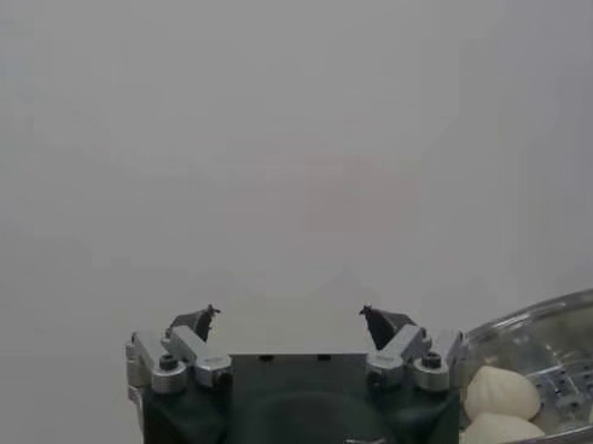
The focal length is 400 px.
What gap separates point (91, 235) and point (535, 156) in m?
0.866

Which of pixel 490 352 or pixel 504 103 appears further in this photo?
pixel 504 103

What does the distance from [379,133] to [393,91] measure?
9.0 centimetres

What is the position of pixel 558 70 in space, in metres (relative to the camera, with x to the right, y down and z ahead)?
(0.552, -0.320, 0.886)

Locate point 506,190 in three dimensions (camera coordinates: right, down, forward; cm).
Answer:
(41.1, -6.3, 81.5)

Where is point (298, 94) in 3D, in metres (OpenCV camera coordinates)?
(0.003, -0.236, 0.745)

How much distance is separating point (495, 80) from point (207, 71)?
587mm

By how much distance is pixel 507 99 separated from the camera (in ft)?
2.806

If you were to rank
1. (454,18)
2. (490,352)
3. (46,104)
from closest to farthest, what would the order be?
(490,352) → (46,104) → (454,18)

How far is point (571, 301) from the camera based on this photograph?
1.517 ft

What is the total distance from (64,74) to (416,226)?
68.4 centimetres

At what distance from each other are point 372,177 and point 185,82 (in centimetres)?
38.2

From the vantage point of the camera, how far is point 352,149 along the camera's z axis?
0.758 metres

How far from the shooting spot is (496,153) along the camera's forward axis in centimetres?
83.0

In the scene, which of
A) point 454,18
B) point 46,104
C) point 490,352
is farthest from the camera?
point 454,18

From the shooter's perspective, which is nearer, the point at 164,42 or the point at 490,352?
the point at 490,352

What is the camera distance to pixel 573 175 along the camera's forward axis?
0.845m

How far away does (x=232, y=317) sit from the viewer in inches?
26.33

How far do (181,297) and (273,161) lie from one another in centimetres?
28.9

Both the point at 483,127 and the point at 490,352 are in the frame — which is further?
the point at 483,127

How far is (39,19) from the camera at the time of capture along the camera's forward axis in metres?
0.647

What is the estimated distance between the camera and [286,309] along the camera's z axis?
68.7 cm

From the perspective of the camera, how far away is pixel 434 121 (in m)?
0.808
